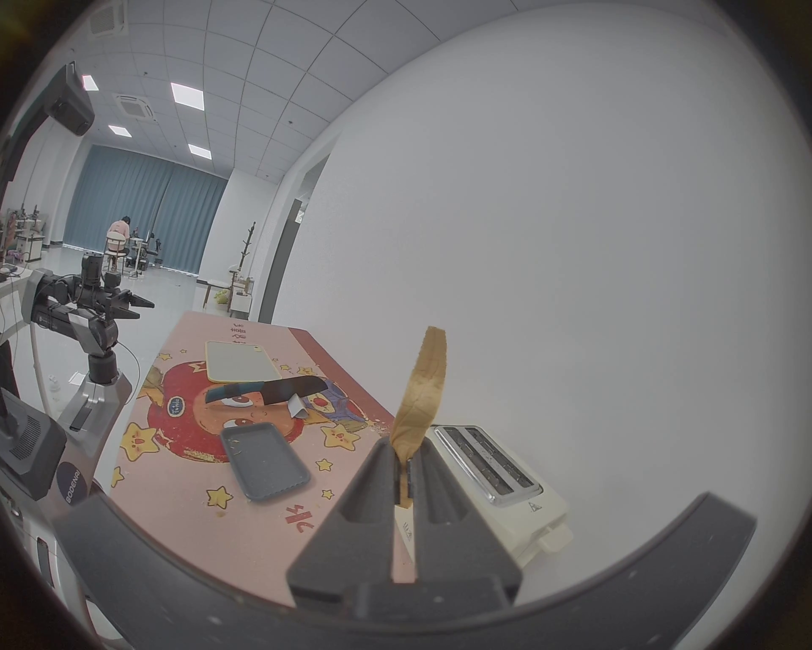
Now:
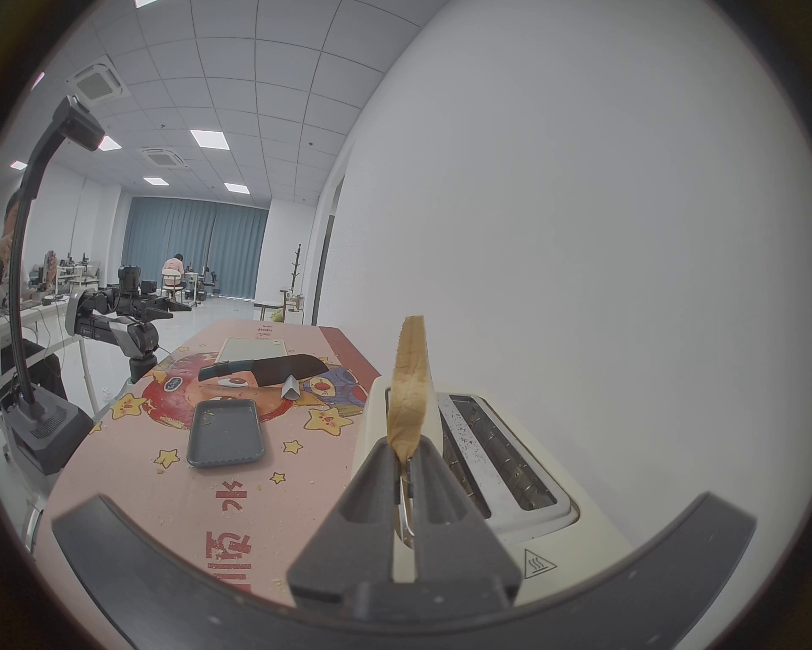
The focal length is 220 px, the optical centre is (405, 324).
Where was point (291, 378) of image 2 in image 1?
[296, 397]
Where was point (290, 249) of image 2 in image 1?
[243, 225]
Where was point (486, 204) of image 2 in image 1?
[486, 274]
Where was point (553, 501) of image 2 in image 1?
[531, 483]
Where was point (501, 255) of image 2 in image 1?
[492, 321]
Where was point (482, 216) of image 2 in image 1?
[480, 283]
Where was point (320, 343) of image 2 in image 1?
[296, 350]
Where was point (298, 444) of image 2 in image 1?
[328, 462]
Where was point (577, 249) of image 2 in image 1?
[546, 335]
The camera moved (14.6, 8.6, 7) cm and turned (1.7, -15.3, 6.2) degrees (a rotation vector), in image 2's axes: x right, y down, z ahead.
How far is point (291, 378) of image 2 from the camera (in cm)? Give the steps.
In image 1: (296, 397)
Lens distortion: too large to triangulate
Depth ≈ 43.3 cm
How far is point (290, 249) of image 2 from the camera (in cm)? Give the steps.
In image 1: (243, 225)
Lens distortion: too large to triangulate
Depth ≈ 479.4 cm
